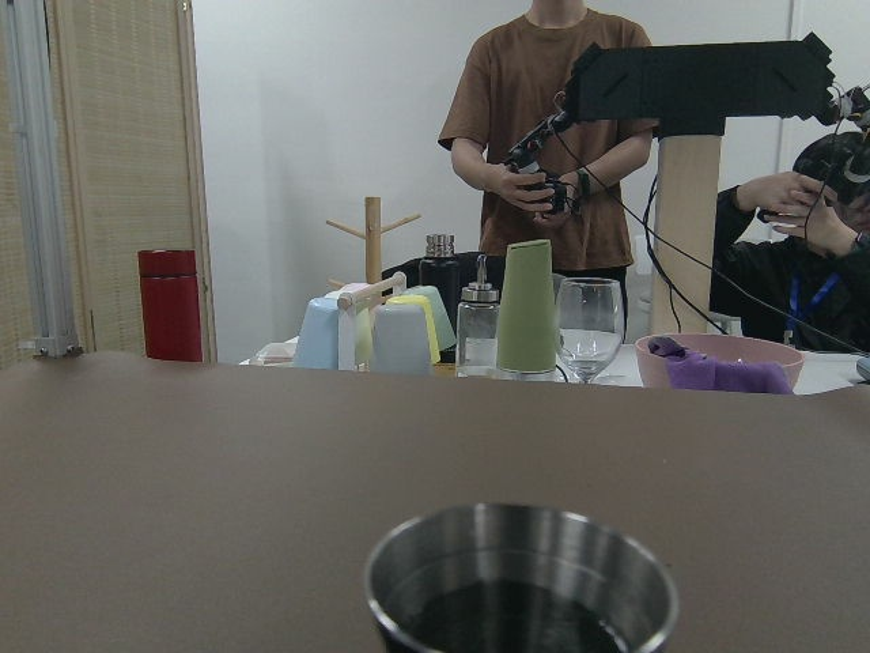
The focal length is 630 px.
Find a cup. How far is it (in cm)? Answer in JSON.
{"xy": [481, 577], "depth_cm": 11.7}
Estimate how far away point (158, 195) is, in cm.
169.7
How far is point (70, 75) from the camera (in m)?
1.419
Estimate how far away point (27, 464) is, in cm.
42.1
